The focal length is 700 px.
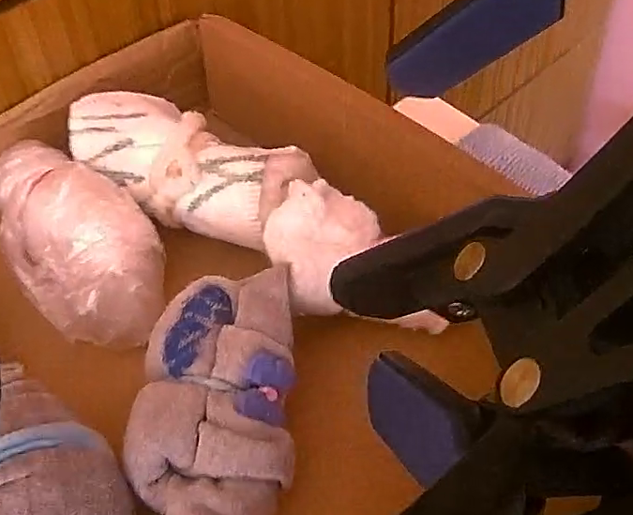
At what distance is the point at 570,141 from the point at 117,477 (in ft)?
2.142

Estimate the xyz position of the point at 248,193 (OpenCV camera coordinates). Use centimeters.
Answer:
(-2.0, -1.9, 21.2)

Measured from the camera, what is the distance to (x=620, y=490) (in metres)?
0.083

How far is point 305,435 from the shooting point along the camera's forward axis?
0.652ft

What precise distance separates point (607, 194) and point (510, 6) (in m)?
0.073

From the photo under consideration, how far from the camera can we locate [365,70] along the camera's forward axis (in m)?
0.368

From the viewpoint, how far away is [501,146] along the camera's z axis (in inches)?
10.84

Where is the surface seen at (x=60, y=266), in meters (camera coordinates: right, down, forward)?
(-0.076, 0.003, 0.202)

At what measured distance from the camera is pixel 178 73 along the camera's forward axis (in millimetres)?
267

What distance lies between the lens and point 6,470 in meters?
0.147

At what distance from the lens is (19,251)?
0.209 meters

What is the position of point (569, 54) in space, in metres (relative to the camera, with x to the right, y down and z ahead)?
(0.229, -0.171, 0.576)

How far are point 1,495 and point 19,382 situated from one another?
3.6cm

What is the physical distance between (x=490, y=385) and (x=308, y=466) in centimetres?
6.0

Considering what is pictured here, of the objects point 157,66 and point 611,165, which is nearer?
point 611,165

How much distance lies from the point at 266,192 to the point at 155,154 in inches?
1.72

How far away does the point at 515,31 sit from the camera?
15.0cm

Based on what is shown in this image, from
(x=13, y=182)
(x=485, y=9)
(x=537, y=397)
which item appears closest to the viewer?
(x=537, y=397)

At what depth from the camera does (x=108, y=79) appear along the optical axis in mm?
250

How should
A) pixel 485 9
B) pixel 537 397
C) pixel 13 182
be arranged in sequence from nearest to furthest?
pixel 537 397, pixel 485 9, pixel 13 182

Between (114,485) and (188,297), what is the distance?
2.16 inches

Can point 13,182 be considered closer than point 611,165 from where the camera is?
No
